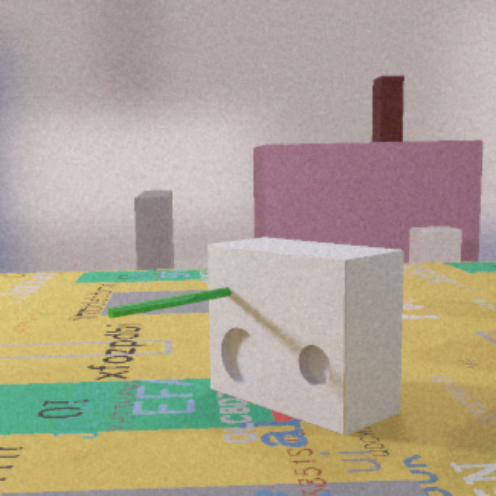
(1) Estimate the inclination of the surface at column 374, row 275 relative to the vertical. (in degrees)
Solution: about 0°
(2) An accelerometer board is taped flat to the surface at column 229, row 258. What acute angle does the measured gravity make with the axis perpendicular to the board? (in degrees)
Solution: about 90°
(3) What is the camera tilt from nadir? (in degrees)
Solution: about 83°
